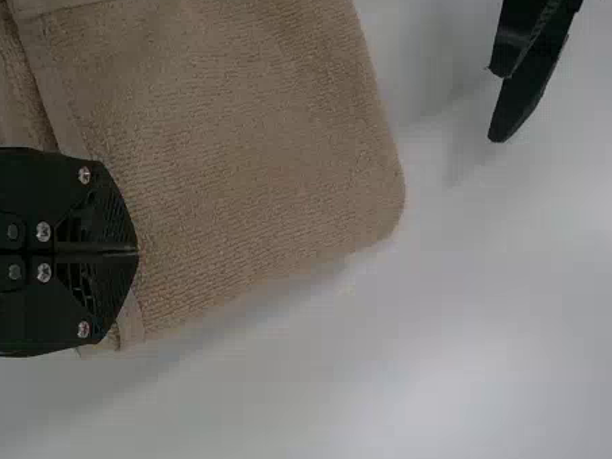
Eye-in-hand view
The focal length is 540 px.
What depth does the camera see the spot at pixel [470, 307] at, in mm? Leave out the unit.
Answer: 383
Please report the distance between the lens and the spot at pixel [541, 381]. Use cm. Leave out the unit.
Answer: 41.7
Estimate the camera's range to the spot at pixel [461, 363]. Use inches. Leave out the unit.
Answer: 14.7
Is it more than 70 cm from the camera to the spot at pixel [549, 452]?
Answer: Nope.
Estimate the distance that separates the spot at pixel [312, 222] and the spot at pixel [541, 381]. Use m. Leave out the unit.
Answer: 0.264
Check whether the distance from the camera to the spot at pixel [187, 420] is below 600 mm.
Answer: Yep.
